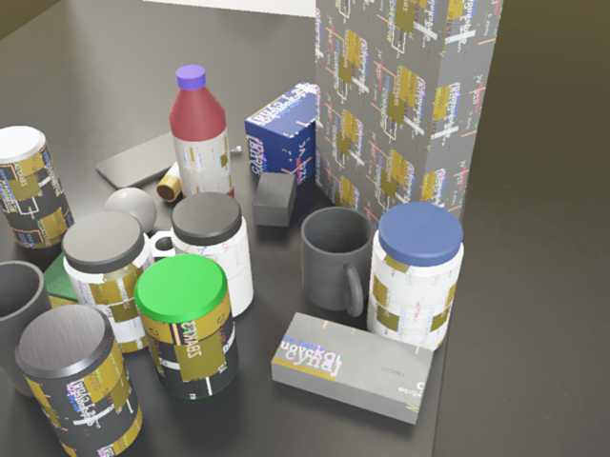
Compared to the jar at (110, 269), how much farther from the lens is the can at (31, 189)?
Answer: 12.8 cm
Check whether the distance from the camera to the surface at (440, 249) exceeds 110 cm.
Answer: no
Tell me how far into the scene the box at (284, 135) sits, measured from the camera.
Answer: 69.8 cm
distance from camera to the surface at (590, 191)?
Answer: 199.3 cm
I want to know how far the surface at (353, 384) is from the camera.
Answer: 50.2 cm
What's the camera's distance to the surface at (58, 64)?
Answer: 101.0 cm
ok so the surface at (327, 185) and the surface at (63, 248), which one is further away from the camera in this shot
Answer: the surface at (327, 185)
